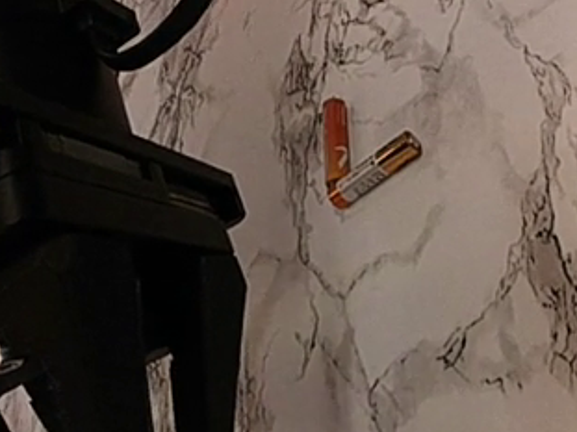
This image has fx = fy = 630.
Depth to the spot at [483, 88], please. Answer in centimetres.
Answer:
22.5 cm
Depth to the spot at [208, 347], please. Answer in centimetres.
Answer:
13.9 cm
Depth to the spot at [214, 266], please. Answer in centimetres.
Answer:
14.4 cm
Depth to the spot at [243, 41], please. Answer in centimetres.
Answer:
38.0 cm
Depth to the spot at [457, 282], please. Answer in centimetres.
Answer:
20.6 cm
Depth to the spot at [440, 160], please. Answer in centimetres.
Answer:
23.0 cm
